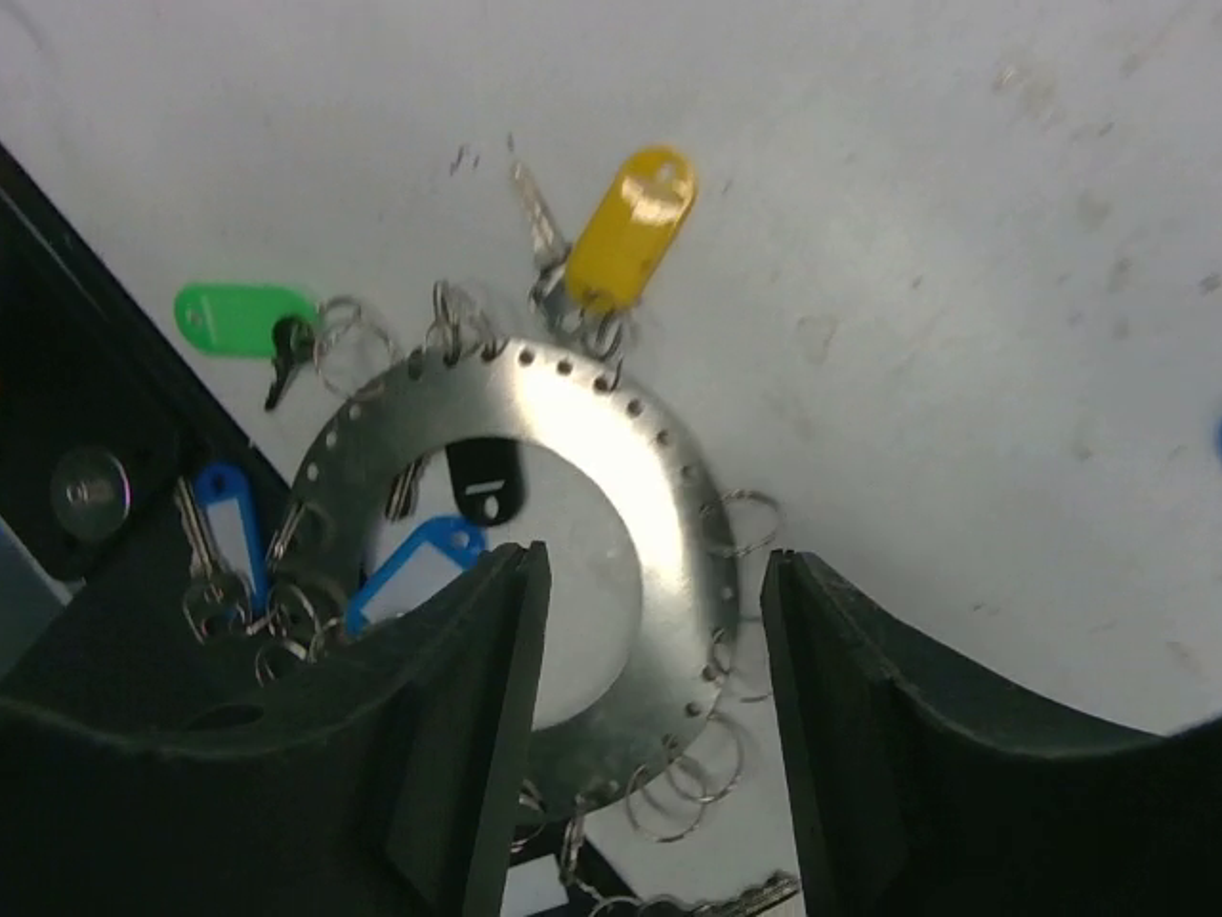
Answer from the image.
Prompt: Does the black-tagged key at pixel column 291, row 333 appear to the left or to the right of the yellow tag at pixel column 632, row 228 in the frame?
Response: left

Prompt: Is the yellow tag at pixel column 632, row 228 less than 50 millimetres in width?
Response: yep

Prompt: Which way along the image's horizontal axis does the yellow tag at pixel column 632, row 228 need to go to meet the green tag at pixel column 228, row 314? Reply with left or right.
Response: left

